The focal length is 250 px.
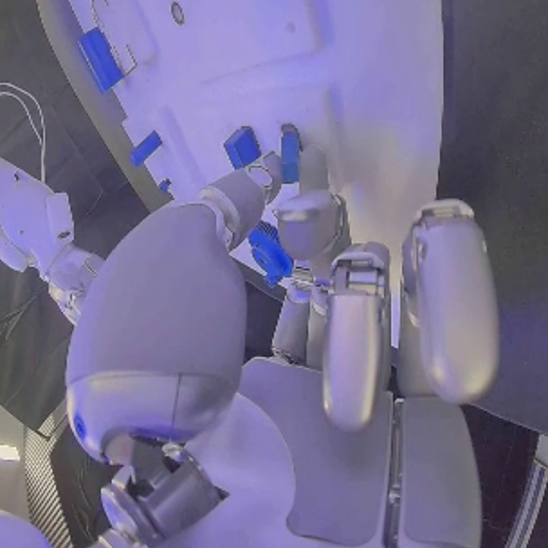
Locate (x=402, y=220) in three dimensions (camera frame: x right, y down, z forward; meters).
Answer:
(0.076, -0.023, 0.132)

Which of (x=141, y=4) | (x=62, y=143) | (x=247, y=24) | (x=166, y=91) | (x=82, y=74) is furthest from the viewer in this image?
(x=62, y=143)

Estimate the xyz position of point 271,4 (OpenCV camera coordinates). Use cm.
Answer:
(0.0, -9.6, 8.2)

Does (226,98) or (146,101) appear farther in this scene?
(146,101)

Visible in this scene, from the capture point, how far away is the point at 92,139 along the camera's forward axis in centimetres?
82.8

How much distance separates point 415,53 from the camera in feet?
0.23

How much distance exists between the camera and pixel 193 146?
0.22 meters

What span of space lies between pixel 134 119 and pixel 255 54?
9.81 inches

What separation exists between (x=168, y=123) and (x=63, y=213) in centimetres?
21.7

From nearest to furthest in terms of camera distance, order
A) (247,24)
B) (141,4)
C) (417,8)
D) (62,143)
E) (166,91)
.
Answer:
(417,8) < (247,24) < (141,4) < (166,91) < (62,143)

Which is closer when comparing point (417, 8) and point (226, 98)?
point (417, 8)

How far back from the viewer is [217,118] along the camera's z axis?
16.7 cm

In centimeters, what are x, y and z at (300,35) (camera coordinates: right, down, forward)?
(1.3, -8.4, 8.7)

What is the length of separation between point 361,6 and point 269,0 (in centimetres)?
4.2

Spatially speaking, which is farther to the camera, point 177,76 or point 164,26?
point 177,76

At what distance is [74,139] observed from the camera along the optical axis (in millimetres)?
773

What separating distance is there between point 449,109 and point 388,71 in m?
0.03

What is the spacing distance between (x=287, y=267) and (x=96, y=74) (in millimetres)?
281

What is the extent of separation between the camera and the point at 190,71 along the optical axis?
0.14 m

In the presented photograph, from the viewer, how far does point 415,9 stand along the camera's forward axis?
0.06 meters

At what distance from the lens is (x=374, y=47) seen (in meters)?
0.08

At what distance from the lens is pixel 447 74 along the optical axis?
0.07 m

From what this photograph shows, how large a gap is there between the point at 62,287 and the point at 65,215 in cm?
8.5
